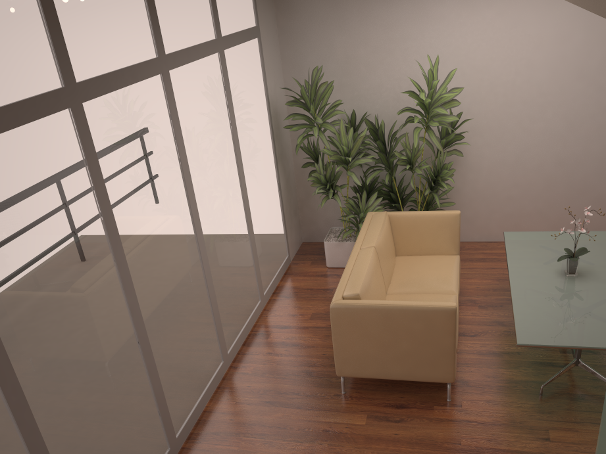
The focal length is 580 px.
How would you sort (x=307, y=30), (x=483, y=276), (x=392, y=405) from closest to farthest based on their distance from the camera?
(x=392, y=405) < (x=483, y=276) < (x=307, y=30)

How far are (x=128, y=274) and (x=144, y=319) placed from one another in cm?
34

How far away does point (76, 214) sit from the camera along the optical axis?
117 inches

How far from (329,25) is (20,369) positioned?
4.73m

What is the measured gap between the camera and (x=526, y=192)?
6269 millimetres

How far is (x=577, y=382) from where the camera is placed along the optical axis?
4180 mm

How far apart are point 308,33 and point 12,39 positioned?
158 inches

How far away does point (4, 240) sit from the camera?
2.48m

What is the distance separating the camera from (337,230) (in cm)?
661

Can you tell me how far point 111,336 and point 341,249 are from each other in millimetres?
3434

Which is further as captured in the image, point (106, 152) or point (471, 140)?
point (471, 140)

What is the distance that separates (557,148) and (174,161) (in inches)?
158

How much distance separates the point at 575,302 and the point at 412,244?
169cm

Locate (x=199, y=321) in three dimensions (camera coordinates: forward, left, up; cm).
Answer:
(430, 78, -71)

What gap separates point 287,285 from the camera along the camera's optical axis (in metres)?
6.12

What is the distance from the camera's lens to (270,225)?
19.5 feet

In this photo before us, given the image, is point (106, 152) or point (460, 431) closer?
point (106, 152)

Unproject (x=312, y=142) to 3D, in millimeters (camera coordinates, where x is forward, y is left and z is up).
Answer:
(6637, -102, 930)

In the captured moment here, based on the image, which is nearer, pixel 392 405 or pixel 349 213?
pixel 392 405

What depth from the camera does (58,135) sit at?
9.41 ft

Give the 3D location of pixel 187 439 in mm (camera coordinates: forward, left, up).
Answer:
(4034, 837, -1532)

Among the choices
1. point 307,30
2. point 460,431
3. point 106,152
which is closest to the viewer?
point 106,152

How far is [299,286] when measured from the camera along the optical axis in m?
6.06
